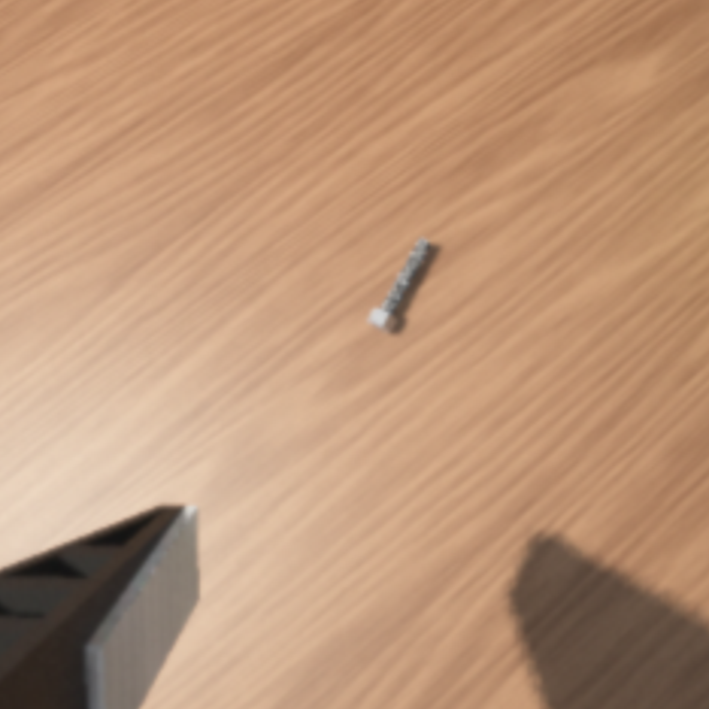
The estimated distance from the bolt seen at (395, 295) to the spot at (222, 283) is 2 inches.
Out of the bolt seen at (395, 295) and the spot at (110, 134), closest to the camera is the bolt seen at (395, 295).
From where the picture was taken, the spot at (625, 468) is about 7 inches away.
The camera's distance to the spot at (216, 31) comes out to 9 inches.
